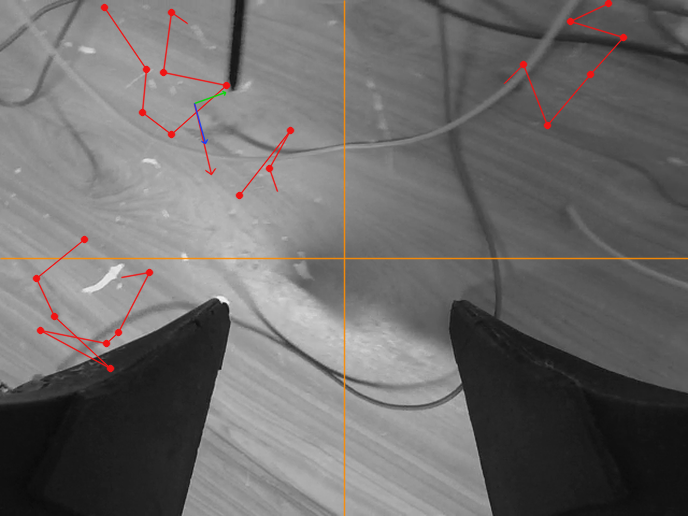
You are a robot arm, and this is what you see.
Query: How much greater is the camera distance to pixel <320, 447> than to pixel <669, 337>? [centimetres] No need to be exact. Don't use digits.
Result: six centimetres
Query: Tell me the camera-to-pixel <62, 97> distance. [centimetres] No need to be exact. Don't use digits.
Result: nineteen centimetres
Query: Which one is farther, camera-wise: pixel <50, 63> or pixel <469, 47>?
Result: pixel <50, 63>
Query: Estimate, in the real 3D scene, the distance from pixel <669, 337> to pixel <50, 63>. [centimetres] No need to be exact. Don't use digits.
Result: twenty-seven centimetres
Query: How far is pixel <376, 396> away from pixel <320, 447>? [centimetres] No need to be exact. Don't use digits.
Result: four centimetres
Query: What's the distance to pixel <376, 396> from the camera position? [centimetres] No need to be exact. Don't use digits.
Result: seventeen centimetres
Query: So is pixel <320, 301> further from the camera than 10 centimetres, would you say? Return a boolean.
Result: true
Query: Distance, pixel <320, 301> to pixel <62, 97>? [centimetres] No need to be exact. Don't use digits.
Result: sixteen centimetres
